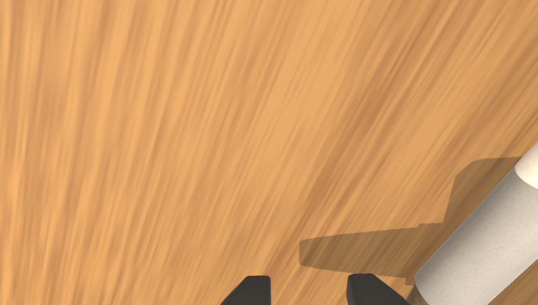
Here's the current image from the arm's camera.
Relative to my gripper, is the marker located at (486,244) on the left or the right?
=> Right for the marker located at (486,244).
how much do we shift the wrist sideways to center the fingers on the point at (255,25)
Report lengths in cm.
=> Approximately 1.3cm to the left.
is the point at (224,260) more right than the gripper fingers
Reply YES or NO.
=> NO
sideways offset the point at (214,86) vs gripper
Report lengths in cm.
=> It comes to 2.3cm to the left.
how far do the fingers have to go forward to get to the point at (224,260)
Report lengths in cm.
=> The point at (224,260) is 1.2cm ahead.
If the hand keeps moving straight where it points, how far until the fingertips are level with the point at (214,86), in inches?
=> Estimated 0.5in.
